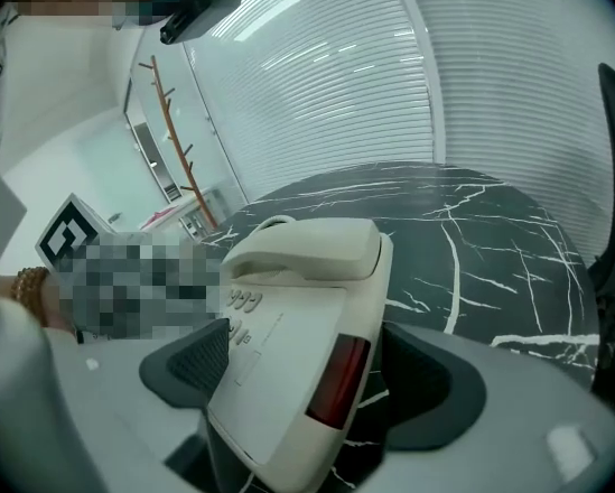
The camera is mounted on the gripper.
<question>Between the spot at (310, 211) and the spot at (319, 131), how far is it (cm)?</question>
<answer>46.8</answer>
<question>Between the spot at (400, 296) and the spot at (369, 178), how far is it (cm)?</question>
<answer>38.6</answer>
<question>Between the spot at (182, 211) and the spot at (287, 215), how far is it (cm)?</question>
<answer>113.5</answer>
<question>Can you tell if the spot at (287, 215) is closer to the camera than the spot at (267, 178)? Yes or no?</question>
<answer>Yes</answer>
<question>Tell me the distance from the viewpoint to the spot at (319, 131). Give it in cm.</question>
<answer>61.7</answer>
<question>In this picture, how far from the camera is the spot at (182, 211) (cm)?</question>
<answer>107.7</answer>
